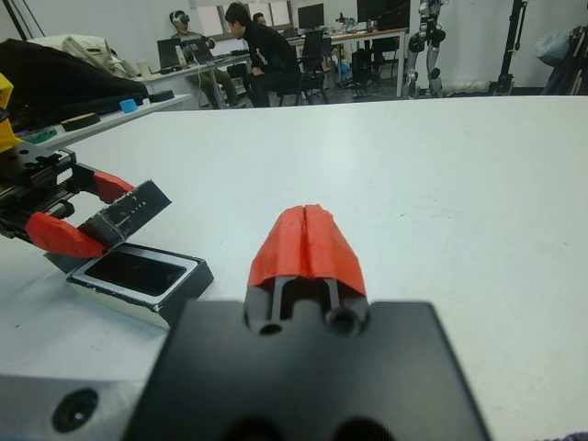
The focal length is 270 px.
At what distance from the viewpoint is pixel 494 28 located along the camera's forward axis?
8.244 feet

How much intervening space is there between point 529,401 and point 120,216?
0.26 metres

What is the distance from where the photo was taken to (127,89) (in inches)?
44.23

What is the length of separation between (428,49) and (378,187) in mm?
3041

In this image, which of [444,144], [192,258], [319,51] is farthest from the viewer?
[319,51]

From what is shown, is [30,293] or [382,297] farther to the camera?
[30,293]

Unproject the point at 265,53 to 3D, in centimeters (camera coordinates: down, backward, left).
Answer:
(-151.2, -224.3, 30.4)

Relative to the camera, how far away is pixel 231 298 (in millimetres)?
197

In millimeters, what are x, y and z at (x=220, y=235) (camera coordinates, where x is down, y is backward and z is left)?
(-2, -268, 81)

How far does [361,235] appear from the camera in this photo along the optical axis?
23.6 centimetres

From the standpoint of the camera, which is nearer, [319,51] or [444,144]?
[444,144]

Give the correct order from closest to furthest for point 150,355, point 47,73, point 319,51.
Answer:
point 150,355 → point 47,73 → point 319,51

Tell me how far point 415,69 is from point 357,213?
10.627 ft

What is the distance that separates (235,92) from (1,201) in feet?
11.34

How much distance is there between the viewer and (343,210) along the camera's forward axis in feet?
0.90

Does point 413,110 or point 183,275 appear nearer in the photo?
point 183,275

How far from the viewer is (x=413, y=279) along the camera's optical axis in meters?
0.19

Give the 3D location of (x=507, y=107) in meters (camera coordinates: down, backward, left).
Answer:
(-0.227, -0.473, -0.357)

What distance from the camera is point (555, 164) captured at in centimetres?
28.8

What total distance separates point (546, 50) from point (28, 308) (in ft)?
11.08

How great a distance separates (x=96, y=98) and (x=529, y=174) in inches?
54.66

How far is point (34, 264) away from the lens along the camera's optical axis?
275mm

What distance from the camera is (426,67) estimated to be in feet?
8.71
